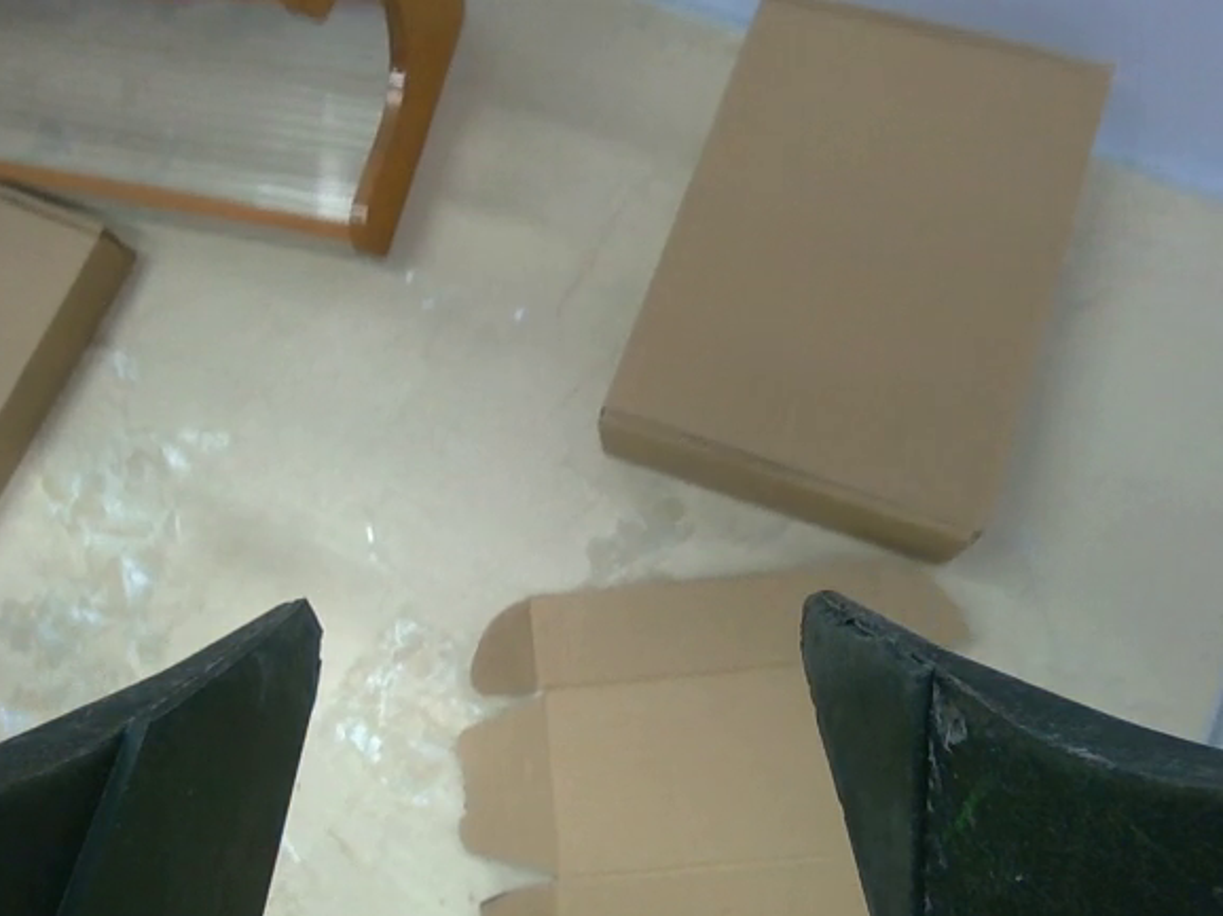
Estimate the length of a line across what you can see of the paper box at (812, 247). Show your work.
True span: about 18.2 cm
Opposite edges: (682, 206), (1042, 321)
Span in pixels = sqrt((1042 - 682)^2 + (321 - 206)^2) = 378 px
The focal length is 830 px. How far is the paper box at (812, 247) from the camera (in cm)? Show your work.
Distance from the camera = focal length * true span / span in pixels = 830 * 18.2 / 378 = 40.0 cm
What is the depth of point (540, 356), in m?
0.47
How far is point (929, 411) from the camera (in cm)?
38.6
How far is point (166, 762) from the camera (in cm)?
9.2
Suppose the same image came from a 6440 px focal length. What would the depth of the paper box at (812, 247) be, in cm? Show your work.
Distance from the camera = focal length * true span / span in pixels = 6440 * 18.2 / 378 = 310.1 cm
